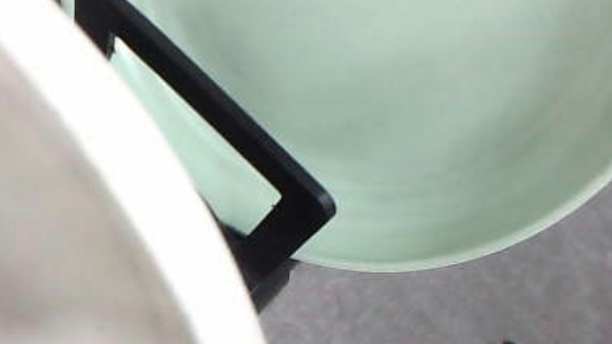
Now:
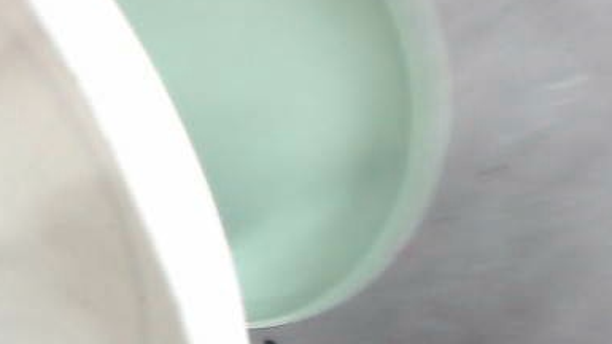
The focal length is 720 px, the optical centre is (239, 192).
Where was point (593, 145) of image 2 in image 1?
out of view
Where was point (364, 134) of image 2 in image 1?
[566, 0]
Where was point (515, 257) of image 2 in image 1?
out of view
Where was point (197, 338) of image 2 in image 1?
moved
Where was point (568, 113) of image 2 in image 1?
out of view
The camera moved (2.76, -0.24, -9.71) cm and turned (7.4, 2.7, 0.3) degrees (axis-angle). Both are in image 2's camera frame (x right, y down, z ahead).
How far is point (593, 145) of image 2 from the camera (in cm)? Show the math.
In image 1: out of view, so can't triangulate
Depth by eye ~ 48.9 cm
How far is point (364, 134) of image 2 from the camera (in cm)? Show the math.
In image 1: (566, 0)
Lens distortion: small
Corrected for the turn = (566, 0) rotated by (-7.4, -2.7, -0.3) degrees = (518, 98)
Parallax in x = 518 - 364 = 154 px
Pixels from centre = 518 - 239 = 279 px
Depth = (focal length * move right - pixels from centre * move ahead) / parallax = (720 * 2.76 - 279 * (-9.71)) / 154 = (1987.2 - (-2709.09)) / 154 = 4696.29 / 154 = 30.5 cm
